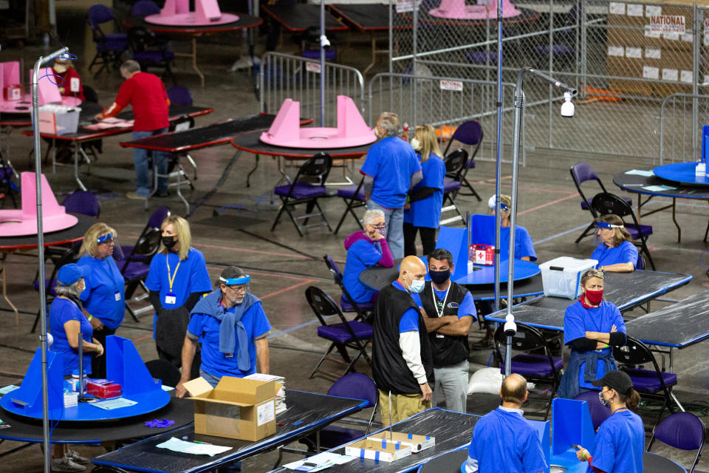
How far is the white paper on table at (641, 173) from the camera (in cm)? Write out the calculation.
Opposite edges: (625, 172), (654, 174)
True size ≈ 32.8 cm
Size in the image = sqrt((654 - 625)^2 + (174 - 172)^2) = 29 px
Focal length ≈ 2380 px
Depth = focal length * true size / size in the image = 2380 * 32.8 / 29 = 2691.9 cm
